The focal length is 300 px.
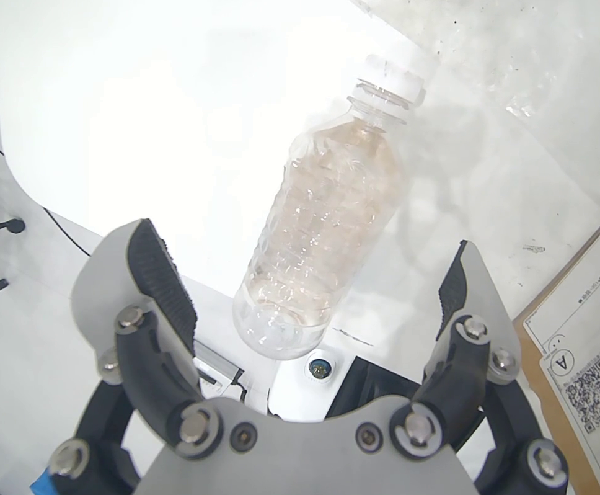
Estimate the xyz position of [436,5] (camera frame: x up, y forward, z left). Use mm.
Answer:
(124, 137, -70)

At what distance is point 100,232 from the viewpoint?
276 millimetres

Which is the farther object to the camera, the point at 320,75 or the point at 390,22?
the point at 320,75

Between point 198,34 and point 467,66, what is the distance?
0.159m

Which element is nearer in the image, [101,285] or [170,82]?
[101,285]

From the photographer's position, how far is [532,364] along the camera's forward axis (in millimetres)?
172

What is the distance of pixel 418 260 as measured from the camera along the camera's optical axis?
0.205 m

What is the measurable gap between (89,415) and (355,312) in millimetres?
194

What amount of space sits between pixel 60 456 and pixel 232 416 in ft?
0.134

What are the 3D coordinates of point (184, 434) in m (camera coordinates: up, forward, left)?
(-0.039, 0.063, 0.024)

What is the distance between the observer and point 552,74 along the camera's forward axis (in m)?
0.136

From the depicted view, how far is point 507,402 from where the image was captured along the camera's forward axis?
2.86 inches

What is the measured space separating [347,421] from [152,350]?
1.91 inches

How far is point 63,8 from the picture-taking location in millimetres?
187

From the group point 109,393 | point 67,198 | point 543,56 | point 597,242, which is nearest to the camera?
point 109,393

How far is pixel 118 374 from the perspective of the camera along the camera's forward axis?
0.075 m

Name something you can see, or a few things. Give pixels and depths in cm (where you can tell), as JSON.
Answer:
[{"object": "white table", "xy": [141, 53], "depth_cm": 18.8}, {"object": "ribbed clear plastic bottle", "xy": [327, 221]}]

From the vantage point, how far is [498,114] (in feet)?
0.499
